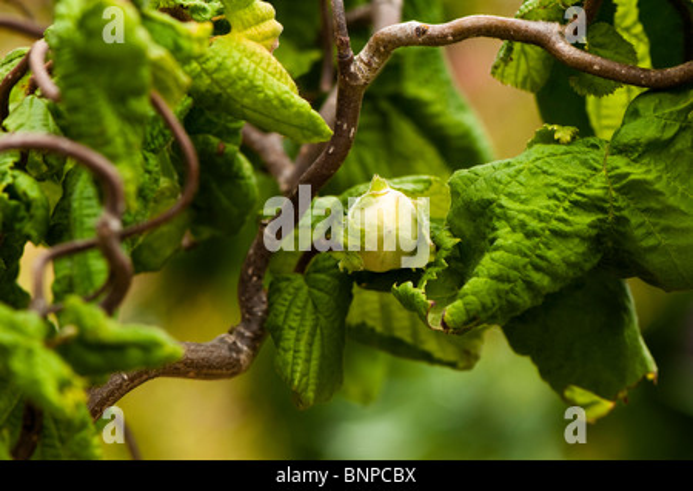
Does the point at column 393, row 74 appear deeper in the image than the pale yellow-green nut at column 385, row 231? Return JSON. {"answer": true}
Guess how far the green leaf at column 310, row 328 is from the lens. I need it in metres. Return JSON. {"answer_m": 0.276}
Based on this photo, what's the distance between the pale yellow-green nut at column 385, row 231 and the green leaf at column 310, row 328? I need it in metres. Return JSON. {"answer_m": 0.033}
